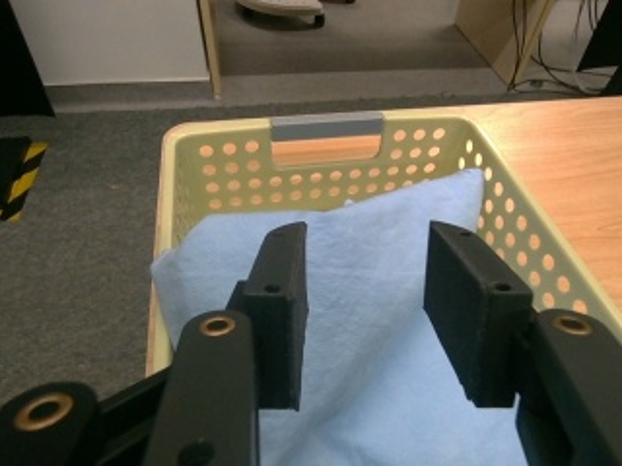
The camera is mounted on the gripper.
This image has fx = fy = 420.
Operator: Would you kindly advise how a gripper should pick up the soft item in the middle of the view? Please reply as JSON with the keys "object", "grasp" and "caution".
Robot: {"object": "blue cloth", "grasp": "pinch a raised fold between the two fingers and lift slowly", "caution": "avoid catching the edge of the basket"}
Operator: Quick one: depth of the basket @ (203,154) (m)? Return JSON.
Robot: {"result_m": 0.28}
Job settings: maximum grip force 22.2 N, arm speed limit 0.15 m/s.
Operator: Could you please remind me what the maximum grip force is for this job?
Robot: The maximum grip force for this job is 22.2 N.
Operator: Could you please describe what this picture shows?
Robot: A black two-fingered gripper is positioned over a light blue cloth in a yellowish-green plastic basket with round holes, with a wooden surface and grey carpet nearby.
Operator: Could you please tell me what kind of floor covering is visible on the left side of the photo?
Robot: Dark grey carpet
